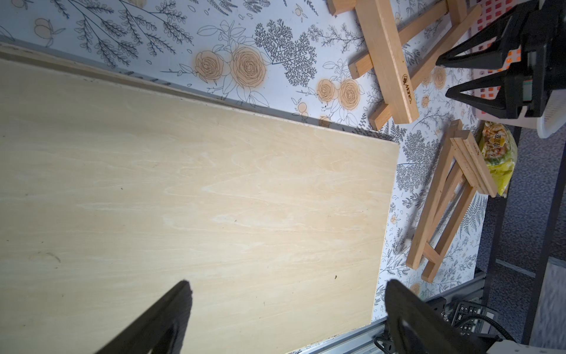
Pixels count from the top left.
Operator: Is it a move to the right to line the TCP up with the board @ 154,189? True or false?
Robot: False
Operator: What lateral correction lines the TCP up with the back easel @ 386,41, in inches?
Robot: Right 4.8 inches
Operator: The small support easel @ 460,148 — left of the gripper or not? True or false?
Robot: False
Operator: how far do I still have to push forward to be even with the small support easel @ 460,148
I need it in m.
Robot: 0.289 metres
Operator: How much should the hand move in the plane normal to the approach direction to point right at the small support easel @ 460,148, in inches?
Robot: Right 12.8 inches and down 1.4 inches
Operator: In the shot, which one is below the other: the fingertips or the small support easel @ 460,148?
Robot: The fingertips
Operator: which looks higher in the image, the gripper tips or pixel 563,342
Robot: The gripper tips
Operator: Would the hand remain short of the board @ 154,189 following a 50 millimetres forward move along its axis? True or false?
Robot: True
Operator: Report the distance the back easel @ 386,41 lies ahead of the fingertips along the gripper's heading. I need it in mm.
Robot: 224 millimetres
